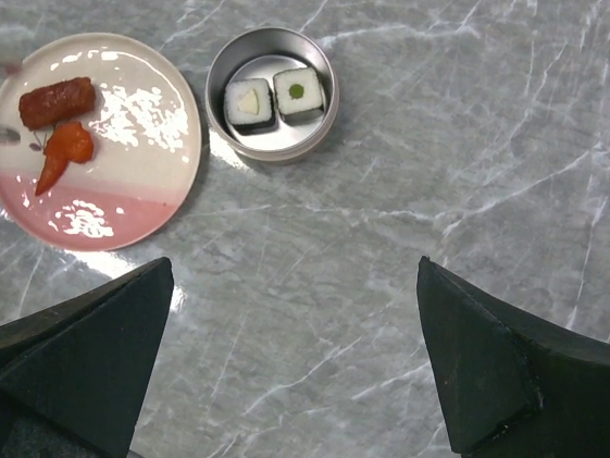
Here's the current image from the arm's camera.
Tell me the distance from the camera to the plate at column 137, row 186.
403 mm, roughly.
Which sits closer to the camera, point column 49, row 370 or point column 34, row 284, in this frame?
Point column 49, row 370 is in front.
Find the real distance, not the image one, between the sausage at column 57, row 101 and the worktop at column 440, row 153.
Straight line: 363 mm.
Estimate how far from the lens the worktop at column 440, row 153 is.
The worktop at column 440, row 153 sits about 408 mm away.
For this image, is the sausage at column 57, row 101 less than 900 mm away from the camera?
yes
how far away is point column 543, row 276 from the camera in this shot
About 404 mm.
